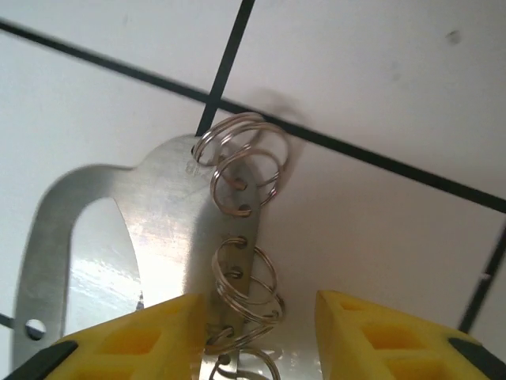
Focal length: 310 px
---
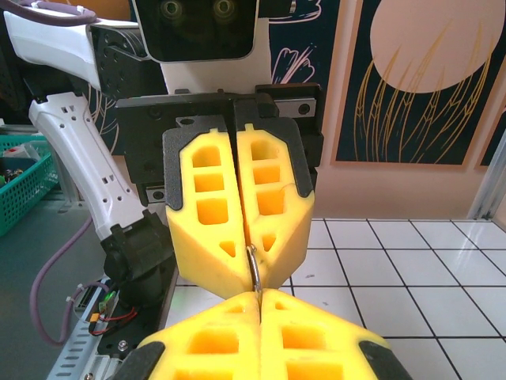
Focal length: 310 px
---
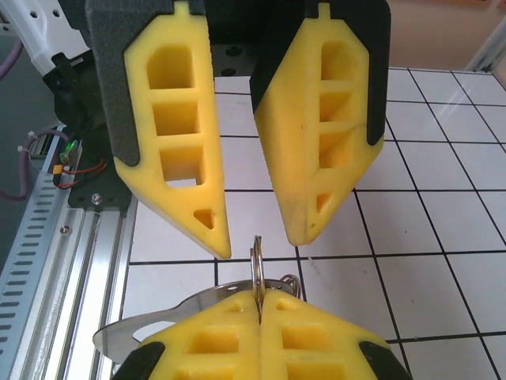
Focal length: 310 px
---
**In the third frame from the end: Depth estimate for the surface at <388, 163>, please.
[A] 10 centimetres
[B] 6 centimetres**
A

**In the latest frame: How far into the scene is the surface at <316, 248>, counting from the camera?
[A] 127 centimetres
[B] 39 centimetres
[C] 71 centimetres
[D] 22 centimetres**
B

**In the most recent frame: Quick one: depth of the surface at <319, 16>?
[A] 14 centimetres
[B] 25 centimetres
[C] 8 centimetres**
C

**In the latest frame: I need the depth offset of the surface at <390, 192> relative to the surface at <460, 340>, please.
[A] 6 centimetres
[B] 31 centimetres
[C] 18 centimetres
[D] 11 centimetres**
D

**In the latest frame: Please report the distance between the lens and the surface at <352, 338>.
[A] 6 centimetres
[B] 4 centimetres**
A

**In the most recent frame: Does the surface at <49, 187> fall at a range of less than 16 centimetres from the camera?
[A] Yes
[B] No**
B

